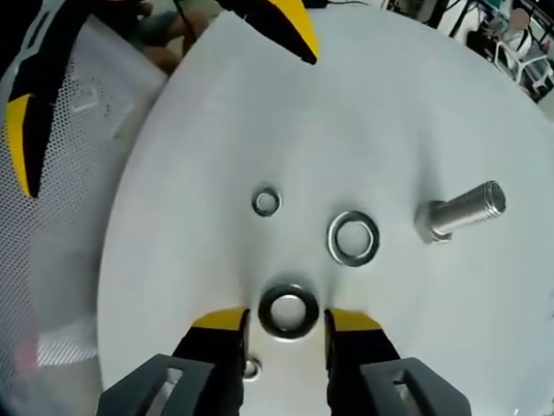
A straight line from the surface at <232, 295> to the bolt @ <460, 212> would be 14.5 cm long.
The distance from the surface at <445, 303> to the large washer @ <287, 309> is 11.7 cm.
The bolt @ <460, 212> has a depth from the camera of 9.3 cm.
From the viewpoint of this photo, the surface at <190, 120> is 16.1 cm away.
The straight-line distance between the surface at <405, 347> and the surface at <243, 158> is 17.3 cm.
